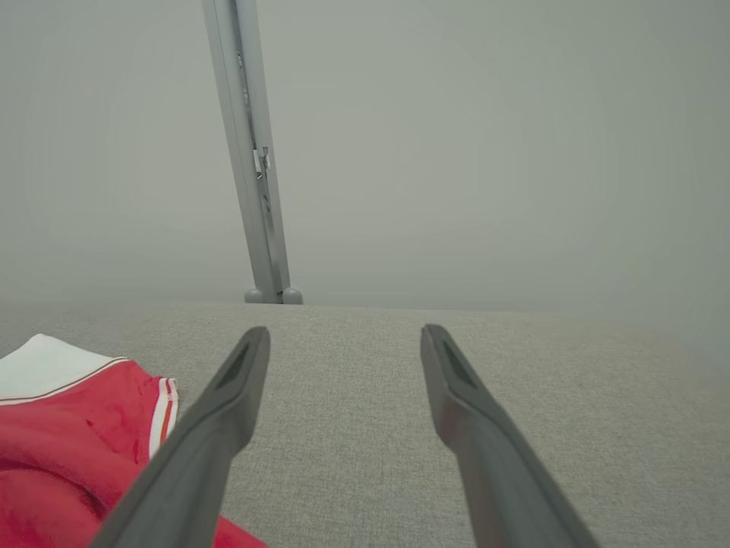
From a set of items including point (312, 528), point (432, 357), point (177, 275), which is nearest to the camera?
point (432, 357)

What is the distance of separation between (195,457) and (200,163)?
0.668m

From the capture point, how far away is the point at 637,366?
334mm

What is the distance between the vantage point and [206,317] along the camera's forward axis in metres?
0.408

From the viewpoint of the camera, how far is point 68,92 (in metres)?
0.608

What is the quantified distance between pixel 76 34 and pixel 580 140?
0.782m

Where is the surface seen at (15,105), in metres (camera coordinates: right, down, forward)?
(-0.614, -0.299, 0.624)

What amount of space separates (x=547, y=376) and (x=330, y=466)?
0.655 feet

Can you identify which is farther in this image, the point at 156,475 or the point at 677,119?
the point at 677,119

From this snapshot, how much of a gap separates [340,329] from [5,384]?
11.59 inches

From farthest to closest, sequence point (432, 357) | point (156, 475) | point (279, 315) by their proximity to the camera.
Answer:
1. point (279, 315)
2. point (432, 357)
3. point (156, 475)

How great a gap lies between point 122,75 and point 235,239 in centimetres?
30.9

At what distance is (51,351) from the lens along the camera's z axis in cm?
32.7

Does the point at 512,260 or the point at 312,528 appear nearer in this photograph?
the point at 312,528

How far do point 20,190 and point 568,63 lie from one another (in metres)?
0.969

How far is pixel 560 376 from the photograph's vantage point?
31.7cm

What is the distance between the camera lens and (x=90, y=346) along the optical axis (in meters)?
0.343

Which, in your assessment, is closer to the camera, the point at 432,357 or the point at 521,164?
the point at 432,357

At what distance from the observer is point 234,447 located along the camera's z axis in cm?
7.5

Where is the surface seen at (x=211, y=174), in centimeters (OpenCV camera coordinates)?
(-26.7, -17.1, 64.7)

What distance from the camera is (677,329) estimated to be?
67.2cm

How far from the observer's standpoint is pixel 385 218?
2.152 ft

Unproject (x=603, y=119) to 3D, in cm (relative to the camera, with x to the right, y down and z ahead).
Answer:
(33.2, -21.6, 55.7)
